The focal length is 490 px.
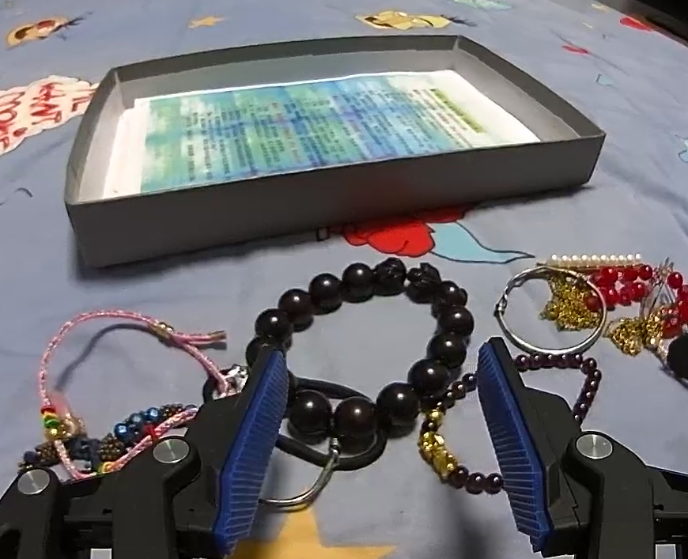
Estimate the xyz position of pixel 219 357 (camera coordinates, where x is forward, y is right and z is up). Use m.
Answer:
(0.181, -0.048, -0.030)

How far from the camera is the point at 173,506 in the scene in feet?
0.24

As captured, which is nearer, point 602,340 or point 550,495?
point 550,495

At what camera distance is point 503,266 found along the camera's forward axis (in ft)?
0.72

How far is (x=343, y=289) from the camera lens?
207 mm

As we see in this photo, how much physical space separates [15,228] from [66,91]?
191 millimetres

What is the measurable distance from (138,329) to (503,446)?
15.0 cm

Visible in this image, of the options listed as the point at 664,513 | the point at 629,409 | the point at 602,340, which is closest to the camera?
the point at 664,513

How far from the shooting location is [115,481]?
0.08m

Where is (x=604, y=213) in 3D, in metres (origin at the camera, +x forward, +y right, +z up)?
(0.253, 0.151, 0.036)

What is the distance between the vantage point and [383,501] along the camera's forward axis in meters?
0.14

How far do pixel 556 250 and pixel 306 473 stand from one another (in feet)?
0.53

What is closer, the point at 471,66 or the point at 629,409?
the point at 629,409

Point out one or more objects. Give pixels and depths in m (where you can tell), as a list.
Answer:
- thin silver ring [299,483]
- blue cartoon bedsheet [660,155]: 0.313 m
- pink cord bracelet [101,353]
- black bead bracelet [364,343]
- multicoloured bead strand [125,435]

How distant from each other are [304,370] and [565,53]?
20.47 inches

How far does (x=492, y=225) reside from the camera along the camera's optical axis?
0.796 ft

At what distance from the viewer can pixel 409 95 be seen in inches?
14.01

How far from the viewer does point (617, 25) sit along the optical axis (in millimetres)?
676
